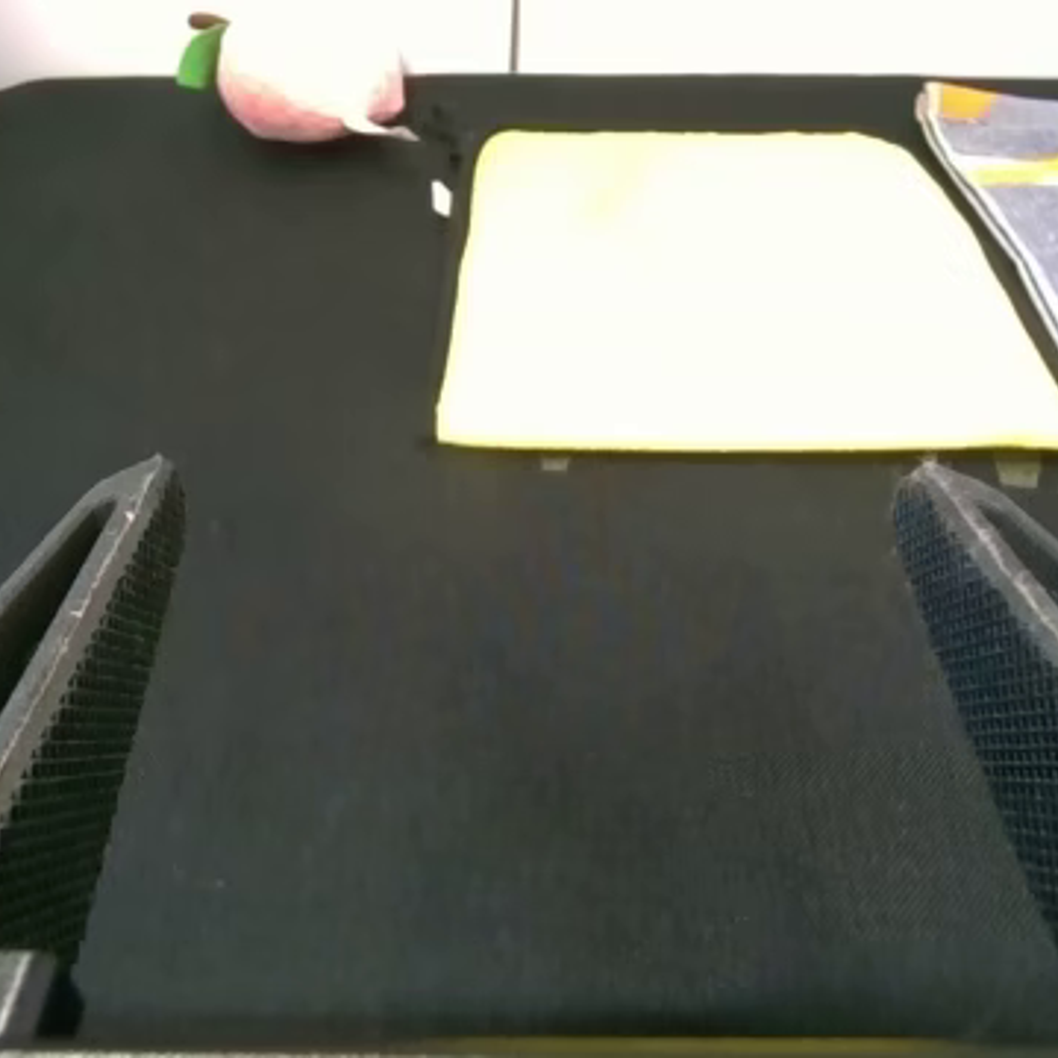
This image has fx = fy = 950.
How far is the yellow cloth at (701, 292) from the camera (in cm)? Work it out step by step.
True size: about 28.1 cm
Edges: (459, 292), (1003, 292)
Size in pixels = 1003 - 459 = 544 px
Distance from the camera = focal length * true size / size in pixels = 950 * 28.1 / 544 = 49.1 cm
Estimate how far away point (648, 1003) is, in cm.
27.5
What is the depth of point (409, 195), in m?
0.56
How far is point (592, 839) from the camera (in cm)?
30.7
